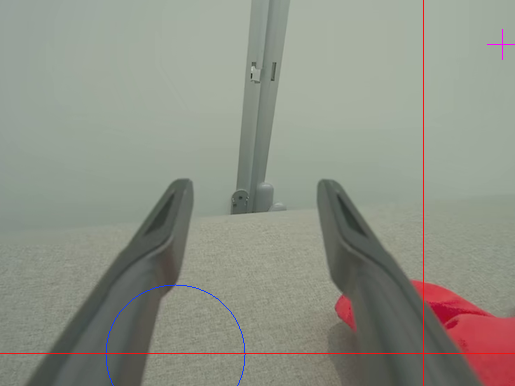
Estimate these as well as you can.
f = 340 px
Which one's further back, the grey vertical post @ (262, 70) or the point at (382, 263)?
the grey vertical post @ (262, 70)
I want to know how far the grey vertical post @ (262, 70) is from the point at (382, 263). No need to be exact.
around 60 cm
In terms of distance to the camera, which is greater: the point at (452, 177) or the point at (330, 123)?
the point at (452, 177)
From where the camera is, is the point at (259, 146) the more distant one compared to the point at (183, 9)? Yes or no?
yes
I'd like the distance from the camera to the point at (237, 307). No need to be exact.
around 29 cm
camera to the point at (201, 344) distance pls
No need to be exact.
around 25 cm
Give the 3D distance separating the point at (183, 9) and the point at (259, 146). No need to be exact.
around 29 cm
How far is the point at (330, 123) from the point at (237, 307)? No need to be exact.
around 53 cm
